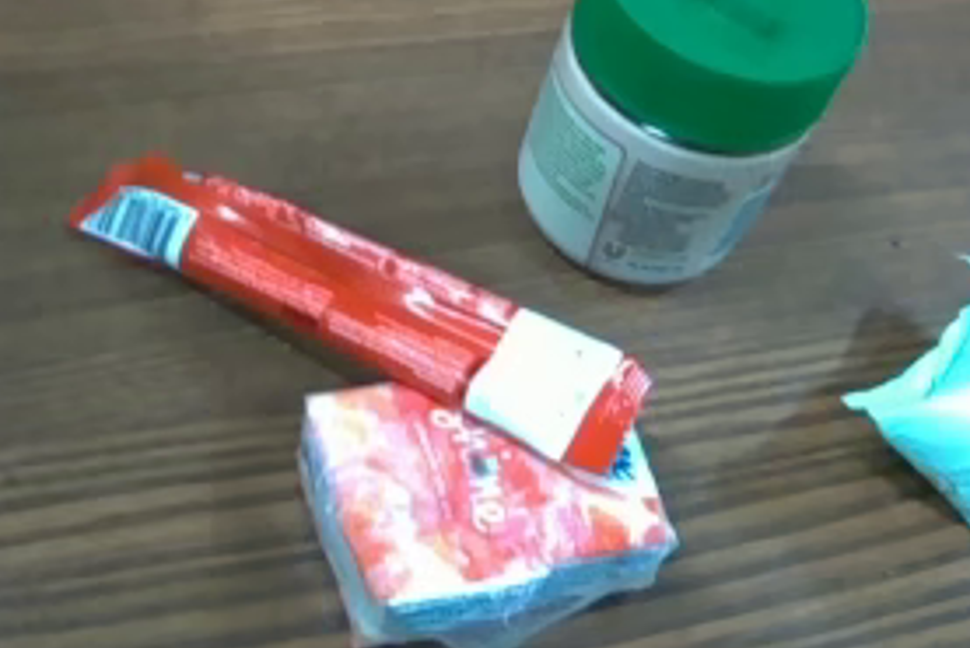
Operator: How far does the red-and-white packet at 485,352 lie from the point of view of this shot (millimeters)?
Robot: 252 millimeters or so.
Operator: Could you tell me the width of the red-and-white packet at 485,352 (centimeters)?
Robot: It measures about 2.5 centimeters.
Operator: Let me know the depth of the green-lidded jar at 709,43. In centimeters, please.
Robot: Somewhere near 25.1 centimeters.
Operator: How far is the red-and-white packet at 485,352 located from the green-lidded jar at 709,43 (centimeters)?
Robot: I get 8.4 centimeters.
